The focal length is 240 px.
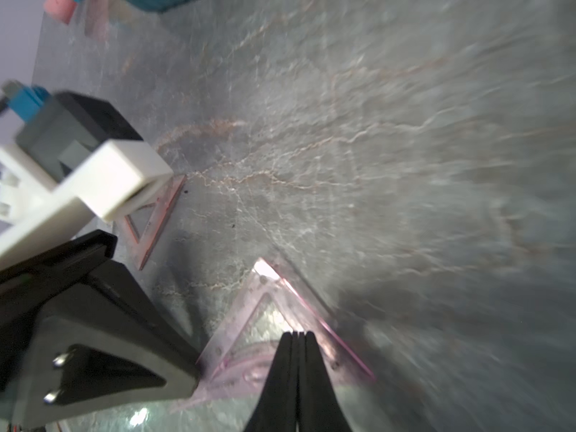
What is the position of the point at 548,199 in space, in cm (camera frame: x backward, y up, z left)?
(-7.2, 0.5, -8.1)

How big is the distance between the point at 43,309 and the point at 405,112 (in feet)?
0.543

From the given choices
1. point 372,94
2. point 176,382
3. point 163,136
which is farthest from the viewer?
point 163,136

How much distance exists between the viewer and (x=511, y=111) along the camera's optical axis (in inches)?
3.08

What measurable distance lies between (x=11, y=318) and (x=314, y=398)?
0.116 metres

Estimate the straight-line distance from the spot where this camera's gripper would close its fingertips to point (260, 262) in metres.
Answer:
0.048

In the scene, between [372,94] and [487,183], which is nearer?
[487,183]

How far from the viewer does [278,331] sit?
123 mm

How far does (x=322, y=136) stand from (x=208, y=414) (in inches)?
6.38

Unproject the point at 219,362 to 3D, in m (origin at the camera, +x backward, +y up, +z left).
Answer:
(-0.144, -0.080, 0.040)

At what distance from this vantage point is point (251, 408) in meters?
0.130

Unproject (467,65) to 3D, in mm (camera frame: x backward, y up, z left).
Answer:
(-86, 52, -66)

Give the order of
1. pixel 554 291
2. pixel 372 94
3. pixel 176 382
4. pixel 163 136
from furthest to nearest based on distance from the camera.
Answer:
pixel 163 136 > pixel 176 382 > pixel 372 94 > pixel 554 291

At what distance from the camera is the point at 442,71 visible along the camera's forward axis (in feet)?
0.295

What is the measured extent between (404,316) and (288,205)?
0.068m

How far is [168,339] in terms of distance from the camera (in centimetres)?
13.0

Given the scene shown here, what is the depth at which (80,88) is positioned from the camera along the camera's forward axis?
1.016ft

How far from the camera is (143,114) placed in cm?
21.5

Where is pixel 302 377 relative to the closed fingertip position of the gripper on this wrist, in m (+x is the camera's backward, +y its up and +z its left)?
(0.025, 0.005, -0.001)

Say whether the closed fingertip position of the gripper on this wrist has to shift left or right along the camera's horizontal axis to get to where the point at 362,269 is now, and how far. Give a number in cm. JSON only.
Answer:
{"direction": "right", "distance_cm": 2.9}

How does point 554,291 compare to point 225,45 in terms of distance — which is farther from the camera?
point 225,45

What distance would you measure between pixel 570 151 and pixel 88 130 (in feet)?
0.533

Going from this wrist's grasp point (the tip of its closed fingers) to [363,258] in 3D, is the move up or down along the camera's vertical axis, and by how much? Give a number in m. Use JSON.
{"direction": "up", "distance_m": 0.032}

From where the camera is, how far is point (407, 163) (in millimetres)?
95

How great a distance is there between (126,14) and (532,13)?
33.1 centimetres

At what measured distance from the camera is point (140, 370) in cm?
13.3

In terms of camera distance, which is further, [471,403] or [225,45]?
[225,45]
